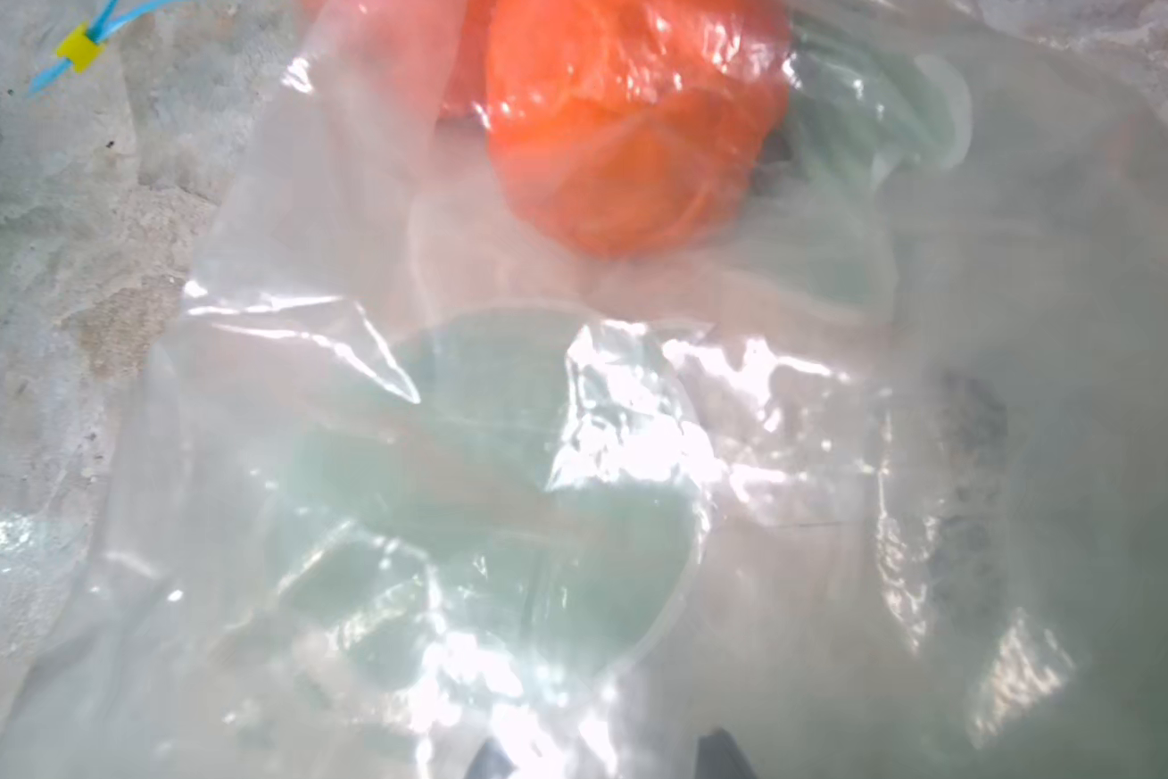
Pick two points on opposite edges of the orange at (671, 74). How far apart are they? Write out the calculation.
Actual size ~ 6.7 cm
Edge pixels: (487, 74), (786, 74)
Size in the image = 786 - 487 = 299 px
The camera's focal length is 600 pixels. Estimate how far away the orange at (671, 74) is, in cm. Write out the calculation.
Distance from the camera = focal length * actual size / size in the image = 600 * 6.7 / 299 = 13.4 cm
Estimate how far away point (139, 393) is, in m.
0.187
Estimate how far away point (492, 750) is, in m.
0.085
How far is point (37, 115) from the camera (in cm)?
24.6
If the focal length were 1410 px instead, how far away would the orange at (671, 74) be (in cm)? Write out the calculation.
Distance from the camera = focal length * actual size / size in the image = 1410 * 6.7 / 299 = 31.6 cm
